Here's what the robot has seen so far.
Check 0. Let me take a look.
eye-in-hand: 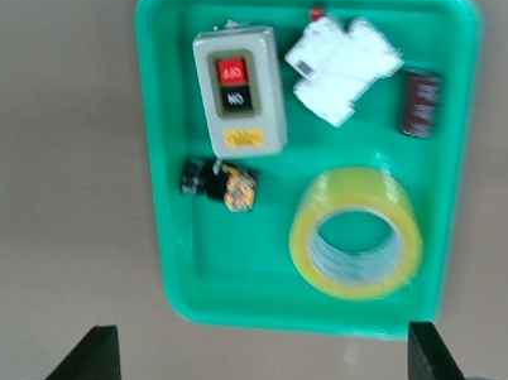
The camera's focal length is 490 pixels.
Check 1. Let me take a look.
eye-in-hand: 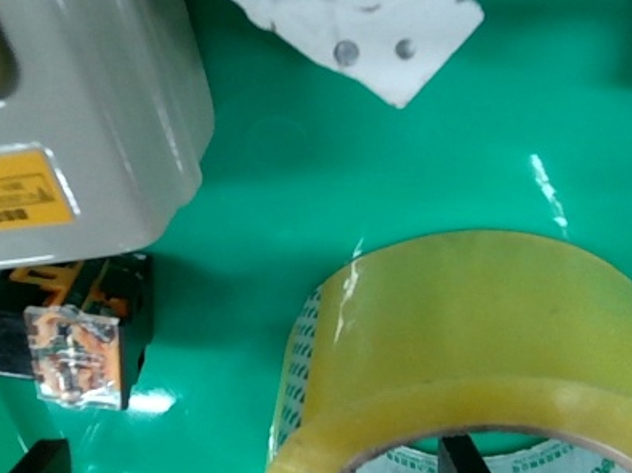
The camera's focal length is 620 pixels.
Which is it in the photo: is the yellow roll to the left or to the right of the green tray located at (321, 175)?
right
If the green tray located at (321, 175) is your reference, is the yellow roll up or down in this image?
down
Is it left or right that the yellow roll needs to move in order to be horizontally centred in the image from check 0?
left
